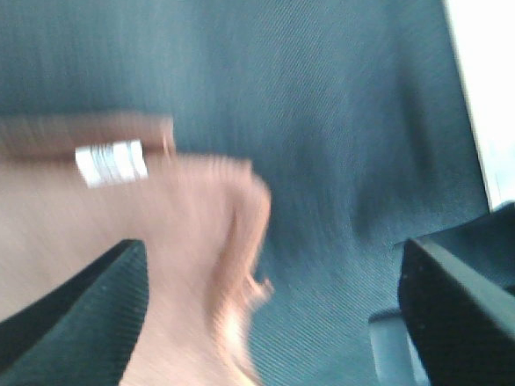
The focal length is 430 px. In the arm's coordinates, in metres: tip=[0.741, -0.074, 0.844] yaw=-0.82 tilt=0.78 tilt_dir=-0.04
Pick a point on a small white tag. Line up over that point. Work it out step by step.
Small white tag: pixel (112, 162)
Going straight down, the gripper lands at: (137, 248)
Offset right in the picture ≈ -0.015 m
Offset up in the picture ≈ 0.041 m
Picture right, in the arm's axes = (cos(yaw), sin(yaw)) = (cos(-0.82), sin(-0.82)) = (0.682, -0.731)
Picture up, in the arm's axes = (-sin(yaw), cos(yaw)) = (0.731, 0.682)
Move = offset right · picture right + offset up · picture up = -0.015 · (0.682, -0.731) + 0.041 · (0.731, 0.682) = (0.020, 0.039) m
Goal = tip + move = (0.741, -0.074) + (0.020, 0.039) = (0.761, -0.035) m
Length of the move = √(0.020² + 0.039²) = 0.044 m
Lined up before the move (within 0.02 m)? 0.044 ≥ 0.02, so no
